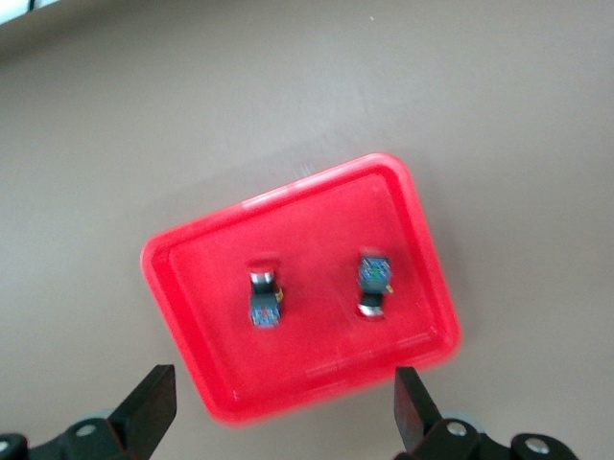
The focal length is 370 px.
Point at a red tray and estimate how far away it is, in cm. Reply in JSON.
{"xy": [312, 225], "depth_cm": 45.1}
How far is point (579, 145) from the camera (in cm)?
42.2
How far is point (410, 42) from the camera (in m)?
0.41
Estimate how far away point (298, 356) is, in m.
0.48
